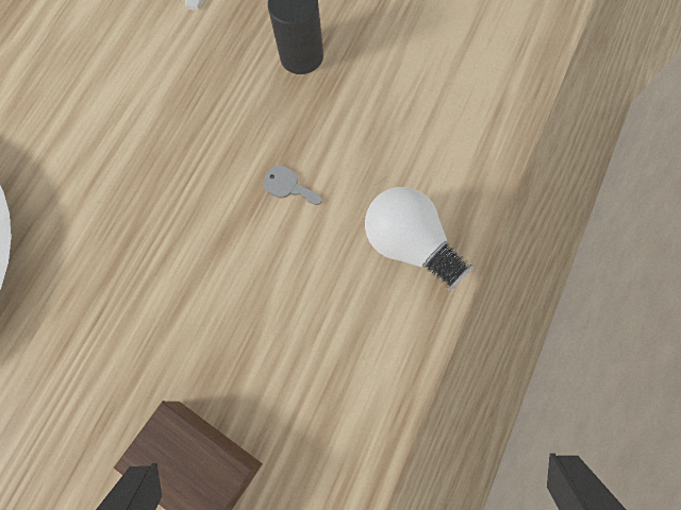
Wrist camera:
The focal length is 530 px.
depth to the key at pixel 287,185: 16 inches
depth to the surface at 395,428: 14 inches
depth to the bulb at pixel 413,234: 14 inches
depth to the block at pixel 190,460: 13 inches
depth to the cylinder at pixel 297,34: 16 inches
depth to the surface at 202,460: 13 inches
